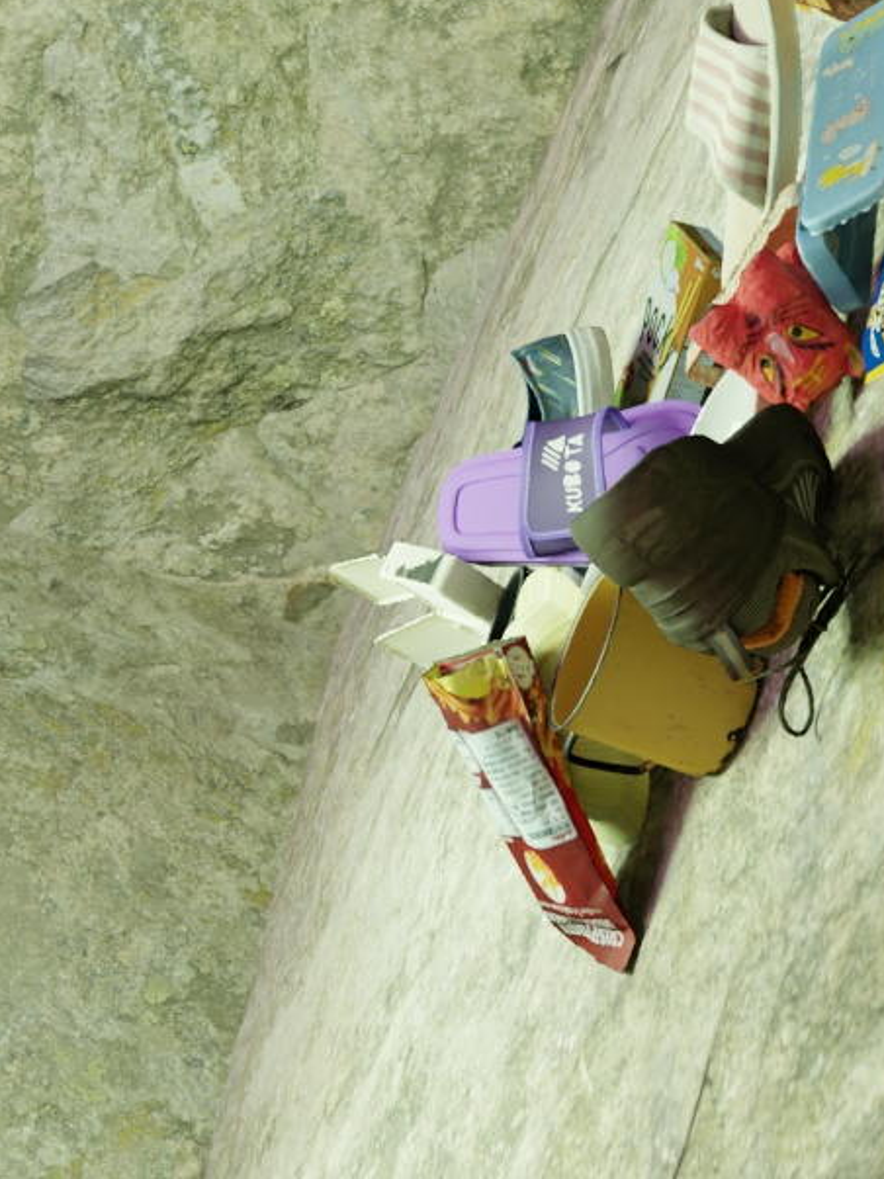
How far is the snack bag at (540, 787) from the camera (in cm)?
110.1
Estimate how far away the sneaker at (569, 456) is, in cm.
138.4
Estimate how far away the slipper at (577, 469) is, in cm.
127.0
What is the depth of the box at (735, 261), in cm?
116.3
